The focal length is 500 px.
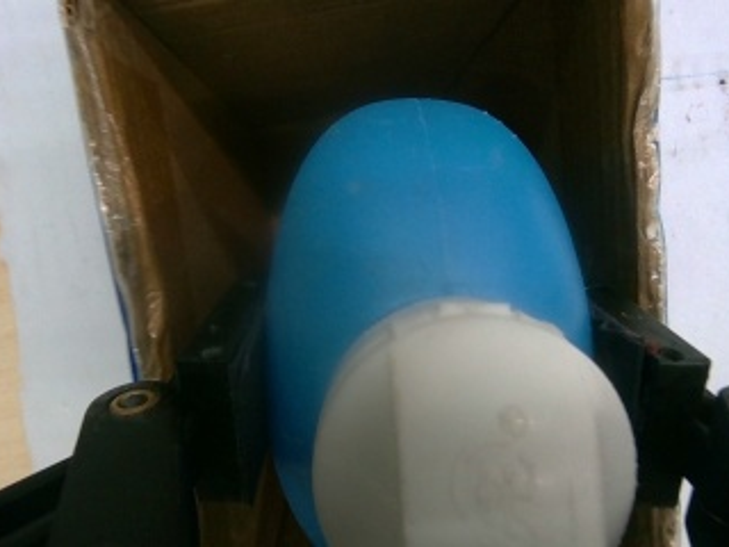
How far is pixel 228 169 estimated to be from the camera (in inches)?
6.59

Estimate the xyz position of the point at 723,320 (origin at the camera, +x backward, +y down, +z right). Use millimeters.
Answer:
(-261, 25, 193)

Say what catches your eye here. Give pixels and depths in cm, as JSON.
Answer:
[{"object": "blue bottle", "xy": [422, 217], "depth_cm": 7.4}, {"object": "white cap", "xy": [472, 436], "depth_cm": 5.2}]

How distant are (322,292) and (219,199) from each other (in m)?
0.09

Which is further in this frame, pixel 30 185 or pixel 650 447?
pixel 30 185

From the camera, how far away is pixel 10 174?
25.1cm

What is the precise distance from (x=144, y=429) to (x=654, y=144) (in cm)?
9.5

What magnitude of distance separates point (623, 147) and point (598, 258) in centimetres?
2.3

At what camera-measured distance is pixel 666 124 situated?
0.25 m

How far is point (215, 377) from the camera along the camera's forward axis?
0.07 m

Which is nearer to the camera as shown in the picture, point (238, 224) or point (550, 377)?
point (550, 377)

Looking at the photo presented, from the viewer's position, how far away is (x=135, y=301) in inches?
3.45

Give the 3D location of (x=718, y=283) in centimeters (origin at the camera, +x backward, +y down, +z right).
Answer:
(-25.9, 0.6, 18.9)

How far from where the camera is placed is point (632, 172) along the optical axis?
0.09m

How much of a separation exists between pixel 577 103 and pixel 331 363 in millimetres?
79

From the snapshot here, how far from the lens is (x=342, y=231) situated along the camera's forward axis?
76 millimetres

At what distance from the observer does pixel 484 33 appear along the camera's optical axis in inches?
5.72

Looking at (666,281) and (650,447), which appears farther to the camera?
(666,281)
